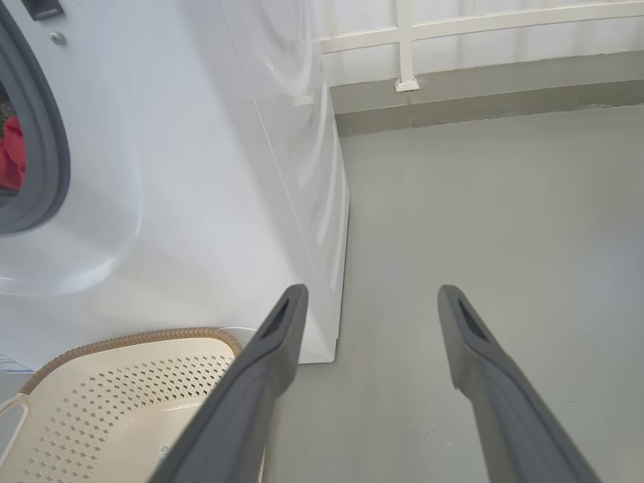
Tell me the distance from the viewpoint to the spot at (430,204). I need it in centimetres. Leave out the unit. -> 65.2
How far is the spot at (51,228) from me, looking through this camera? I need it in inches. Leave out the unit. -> 13.2
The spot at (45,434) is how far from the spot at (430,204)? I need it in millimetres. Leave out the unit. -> 662
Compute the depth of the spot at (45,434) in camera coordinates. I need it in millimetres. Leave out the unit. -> 402
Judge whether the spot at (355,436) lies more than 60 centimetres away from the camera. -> no
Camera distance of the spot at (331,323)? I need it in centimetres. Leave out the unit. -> 43.9
